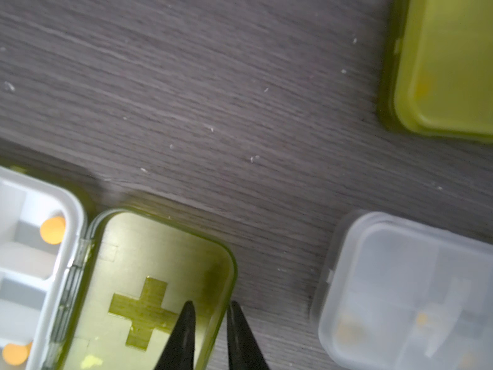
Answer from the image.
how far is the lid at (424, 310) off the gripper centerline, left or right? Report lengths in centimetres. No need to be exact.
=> Something like 9 cm to the right.
